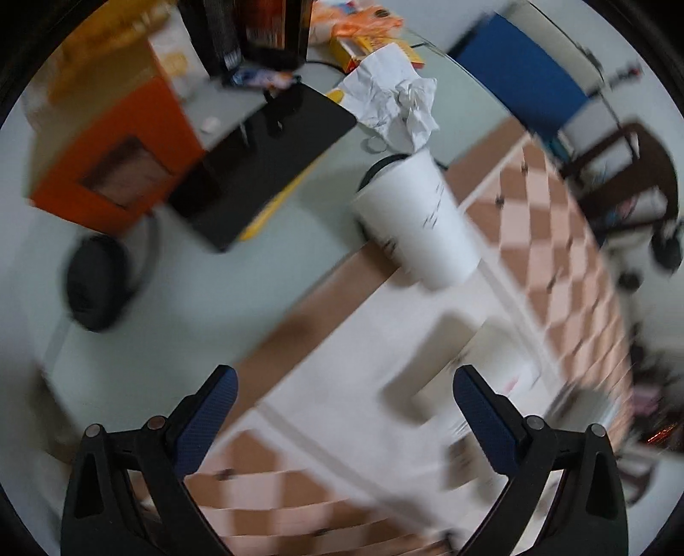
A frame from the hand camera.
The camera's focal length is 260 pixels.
What's the straight distance from the grey table at (128, 364) over to the spot at (219, 113)?
[A] 0.278 m
[B] 0.162 m
A
The black tablet at (265, 158) closer than 0.4 m to the lens?
[A] No
[B] Yes
B
I'm wondering how far the spot at (271, 300) is from the black tablet at (265, 158).
[A] 0.313 m
[B] 0.127 m
[C] 0.491 m
[D] 0.200 m
B
The grey table at (128, 364) — depth?
[A] 0.271 m
[B] 0.383 m
[C] 0.191 m
C
i need the depth for the spot at (199, 161)
[A] 0.115 m
[B] 0.196 m
B
depth of the spot at (271, 300)
[A] 0.224 m
[B] 0.128 m
[C] 0.073 m
A
Depth of the spot at (219, 113) from the viewer?
[A] 0.209 m
[B] 0.451 m
[C] 0.971 m
[D] 0.097 m
A
Any idea how far the spot at (199, 161) is from the spot at (320, 412)?
[A] 0.263 m
[B] 0.425 m
[C] 0.163 m
A
